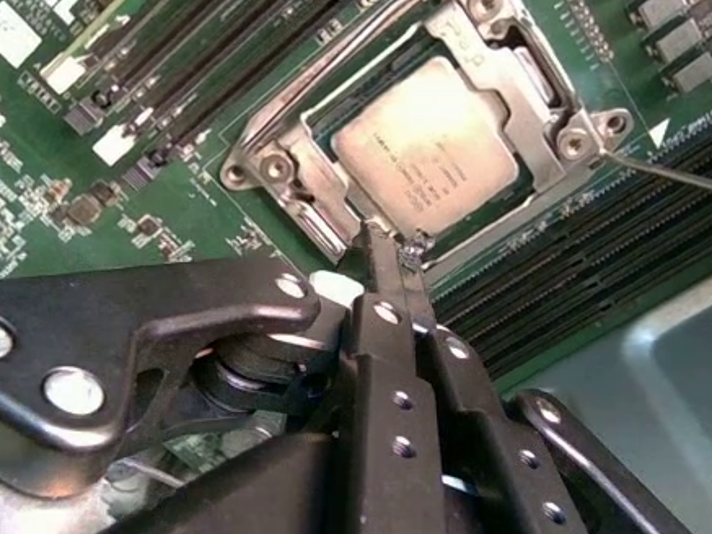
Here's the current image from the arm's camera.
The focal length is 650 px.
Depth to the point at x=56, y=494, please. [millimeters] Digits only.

68

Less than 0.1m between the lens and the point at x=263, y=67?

Nope.

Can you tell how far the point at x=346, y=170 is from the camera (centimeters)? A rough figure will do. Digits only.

18

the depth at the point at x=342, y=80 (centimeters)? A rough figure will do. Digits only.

18

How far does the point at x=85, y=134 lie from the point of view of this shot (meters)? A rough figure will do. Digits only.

0.18

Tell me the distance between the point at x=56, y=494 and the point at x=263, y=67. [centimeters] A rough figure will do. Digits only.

13

